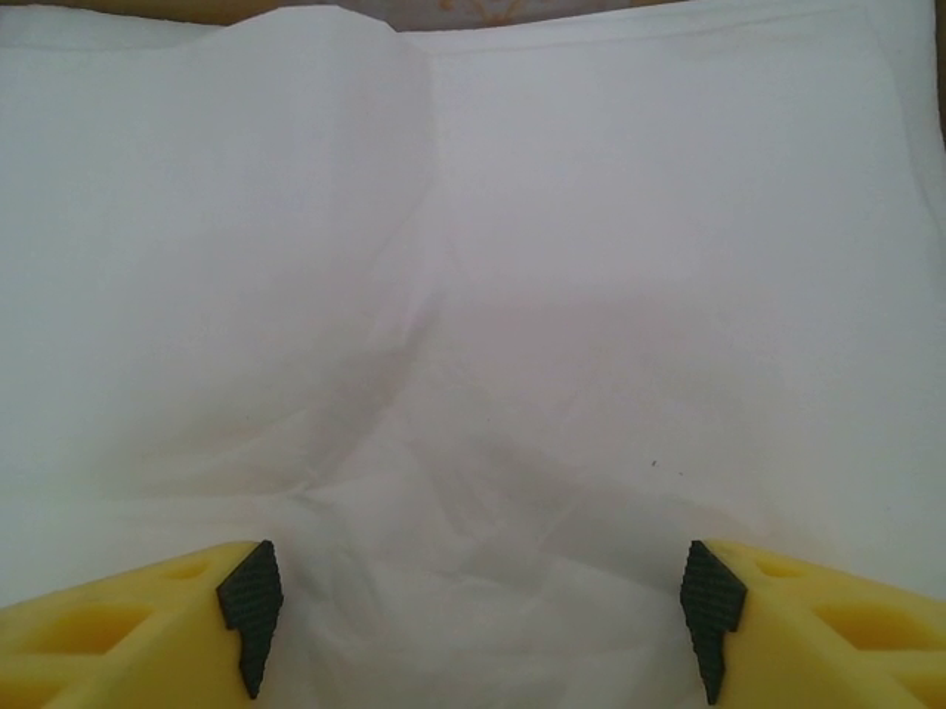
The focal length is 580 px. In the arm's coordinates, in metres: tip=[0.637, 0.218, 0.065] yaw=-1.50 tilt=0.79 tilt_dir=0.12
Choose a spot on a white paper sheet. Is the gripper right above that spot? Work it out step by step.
White paper sheet: pixel (488, 324)
Where the gripper would land: (481, 566)
Offset right in the picture: about 0.002 m
Offset up in the picture: about 0.041 m
Picture right, in the arm's axes = (cos(yaw), sin(yaw)) = (cos(-1.50), sin(-1.50)) = (0.071, -0.997)
Picture up, in the arm's axes = (-sin(yaw), cos(yaw)) = (0.997, 0.071)
Move = offset right * picture right + offset up * picture up = 0.002 * (0.071, -0.997) + 0.041 * (0.997, 0.071) = (0.041, 0.001) m
Goal = tip + move = (0.637, 0.218) + (0.041, 0.001) = (0.678, 0.219) m
Length of the move = sqrt(0.041^2 + 0.001^2) = 0.041 m
Lined up (within 0.02 m)? 0.041 >= 0.02, so no
